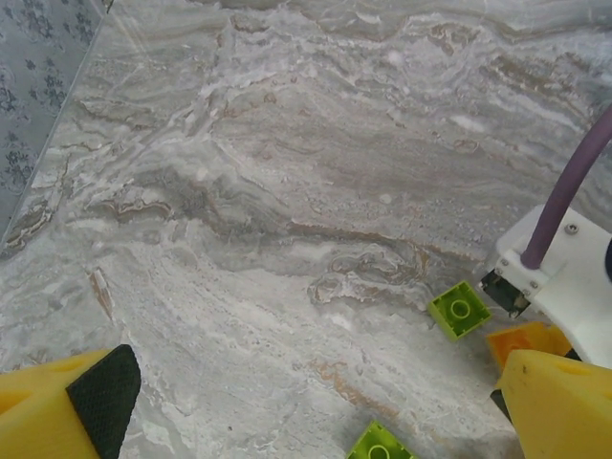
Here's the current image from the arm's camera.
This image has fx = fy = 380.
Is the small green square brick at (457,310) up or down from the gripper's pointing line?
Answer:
It's down.
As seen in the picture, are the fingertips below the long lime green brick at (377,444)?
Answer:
No.
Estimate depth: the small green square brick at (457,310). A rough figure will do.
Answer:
Roughly 27 cm.
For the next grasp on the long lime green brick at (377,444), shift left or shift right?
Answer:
My answer: right.
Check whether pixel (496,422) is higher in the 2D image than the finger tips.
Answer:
No.
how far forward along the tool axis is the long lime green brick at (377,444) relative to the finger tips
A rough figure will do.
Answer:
It's 9 cm.
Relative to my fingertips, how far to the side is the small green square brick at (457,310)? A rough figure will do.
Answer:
Maybe 10 cm right.
